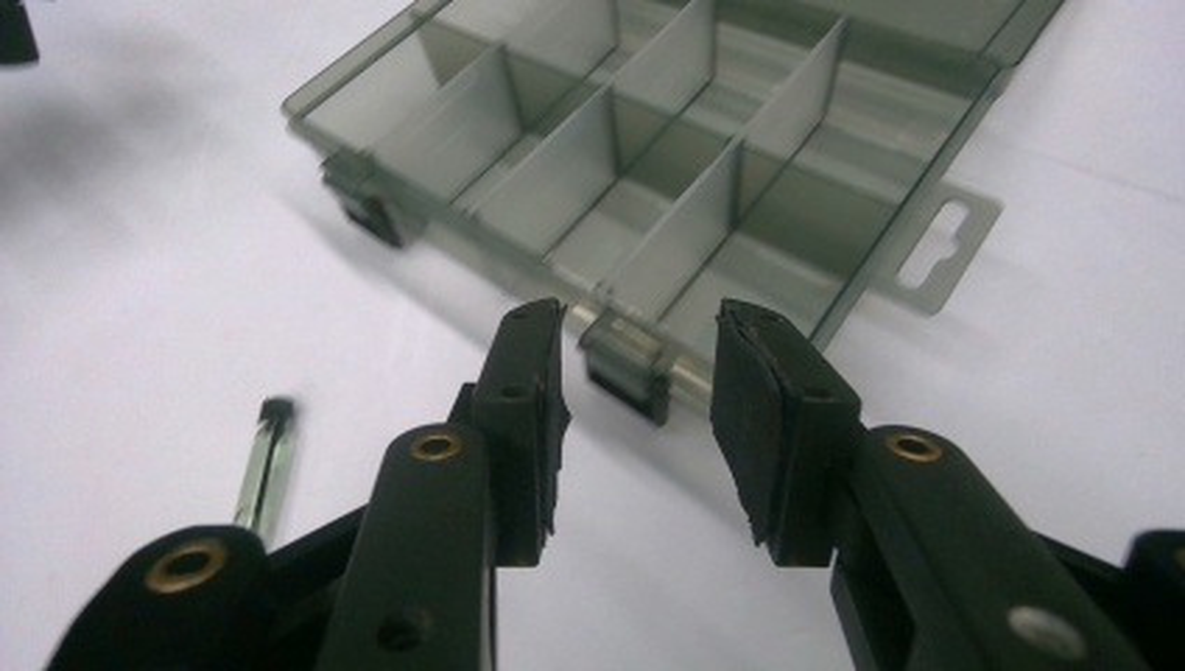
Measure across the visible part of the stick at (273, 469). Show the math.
True size ~ 1.3 cm
Endpoints: (246, 463), (289, 473)
Size in pixels = sqrt((289 - 246)**2 + (473 - 463)**2) = 44 px
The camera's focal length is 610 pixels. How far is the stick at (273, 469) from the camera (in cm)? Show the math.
Depth = focal length * true size / size in pixels = 610 * 1.3 / 44 = 18.0 cm
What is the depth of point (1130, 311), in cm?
17.5
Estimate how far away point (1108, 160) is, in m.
0.201
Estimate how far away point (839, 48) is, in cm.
19.7
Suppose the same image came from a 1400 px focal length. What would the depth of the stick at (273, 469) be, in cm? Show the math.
Depth = focal length * true size / size in pixels = 1400 * 1.3 / 44 = 41.4 cm
